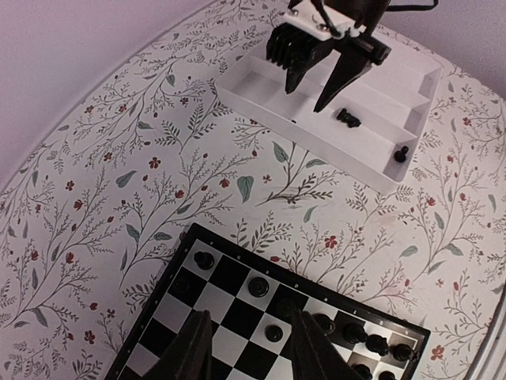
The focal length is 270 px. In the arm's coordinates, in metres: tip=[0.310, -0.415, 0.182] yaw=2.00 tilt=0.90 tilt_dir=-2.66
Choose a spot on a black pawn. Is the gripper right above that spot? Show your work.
Black pawn: at (257, 285)
Going straight down, the gripper lands at: (263, 314)
Gap right in the picture: about -0.006 m
Gap up in the picture: about 0.028 m
Picture right, in the arm's axes = (cos(yaw), sin(yaw)) = (cos(2.00), sin(2.00)) = (-0.416, 0.909)
Picture up, in the arm's axes = (-sin(yaw), cos(yaw)) = (-0.909, -0.416)
Move = gap right * picture right + gap up * picture up = -0.006 * (-0.416, 0.909) + 0.028 * (-0.909, -0.416) = (-0.023, -0.017) m
Goal = tip + move = (0.310, -0.415) + (-0.023, -0.017) = (0.287, -0.432) m
Length of the move = sqrt((-0.023)^2 + (-0.017)^2) = 0.029 m
Lined up (within 0.02 m)? 0.029 >= 0.02, so no
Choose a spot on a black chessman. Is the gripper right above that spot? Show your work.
Black chessman: at (345, 116)
Going straight down, the gripper lands at: (263, 314)
Gap right in the picture: about 0.111 m
Gap up in the picture: about 0.231 m
Picture right, in the arm's axes = (cos(yaw), sin(yaw)) = (cos(2.00), sin(2.00)) = (-0.416, 0.909)
Picture up, in the arm's axes = (-sin(yaw), cos(yaw)) = (-0.909, -0.416)
Move = gap right * picture right + gap up * picture up = 0.111 * (-0.416, 0.909) + 0.231 * (-0.909, -0.416) = (-0.256, 0.005) m
Goal = tip + move = (0.310, -0.415) + (-0.256, 0.005) = (0.054, -0.410) m
Length of the move = sqrt((-0.256)^2 + 0.005^2) = 0.256 m
Lined up (within 0.02 m)? 0.256 >= 0.02, so no
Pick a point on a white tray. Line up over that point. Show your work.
White tray: at (390, 99)
Going straight down, the gripper lands at: (263, 314)
Gap right in the picture: about 0.194 m
Gap up in the picture: about 0.273 m
Picture right, in the arm's axes = (cos(yaw), sin(yaw)) = (cos(2.00), sin(2.00)) = (-0.416, 0.909)
Picture up, in the arm's axes = (-sin(yaw), cos(yaw)) = (-0.909, -0.416)
Move = gap right * picture right + gap up * picture up = 0.194 * (-0.416, 0.909) + 0.273 * (-0.909, -0.416) = (-0.329, 0.063) m
Goal = tip + move = (0.310, -0.415) + (-0.329, 0.063) = (-0.019, -0.352) m
Length of the move = sqrt((-0.329)^2 + 0.063^2) = 0.335 m
Lined up before the move (within 0.02 m)? 0.335 >= 0.02, so no
